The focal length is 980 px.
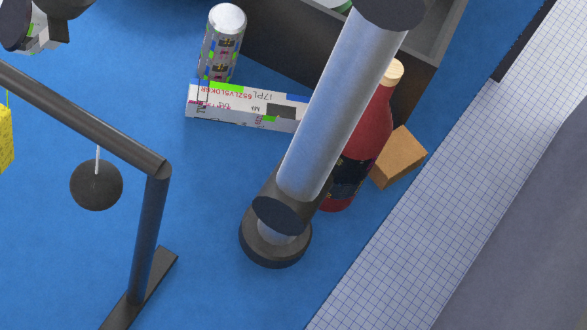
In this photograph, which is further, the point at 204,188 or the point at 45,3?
the point at 204,188

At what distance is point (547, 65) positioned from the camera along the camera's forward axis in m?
2.692

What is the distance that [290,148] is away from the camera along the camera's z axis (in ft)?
3.671

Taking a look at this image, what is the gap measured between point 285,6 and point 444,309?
3.565 feet

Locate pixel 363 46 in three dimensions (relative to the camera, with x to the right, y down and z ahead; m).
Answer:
(0.065, -0.110, 0.907)

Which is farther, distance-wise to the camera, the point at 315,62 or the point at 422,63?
the point at 315,62

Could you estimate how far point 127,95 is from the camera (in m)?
1.391

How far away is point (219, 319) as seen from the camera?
125.5cm

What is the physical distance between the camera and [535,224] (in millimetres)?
1687

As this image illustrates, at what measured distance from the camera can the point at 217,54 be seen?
1359 millimetres

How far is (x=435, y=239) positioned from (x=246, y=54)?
1033 millimetres

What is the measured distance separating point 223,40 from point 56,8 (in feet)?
0.872

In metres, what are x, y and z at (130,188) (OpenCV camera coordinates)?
(-0.221, 0.032, 1.320)

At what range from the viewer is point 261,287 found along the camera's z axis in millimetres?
1290

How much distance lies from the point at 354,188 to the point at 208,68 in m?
0.277

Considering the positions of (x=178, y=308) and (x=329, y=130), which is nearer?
(x=329, y=130)

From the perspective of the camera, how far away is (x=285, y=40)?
1401mm

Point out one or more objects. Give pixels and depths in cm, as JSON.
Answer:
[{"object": "can", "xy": [221, 42], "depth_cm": 133.6}, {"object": "ball", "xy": [96, 185], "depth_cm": 102.0}, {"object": "box", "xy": [397, 158], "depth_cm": 139.0}]
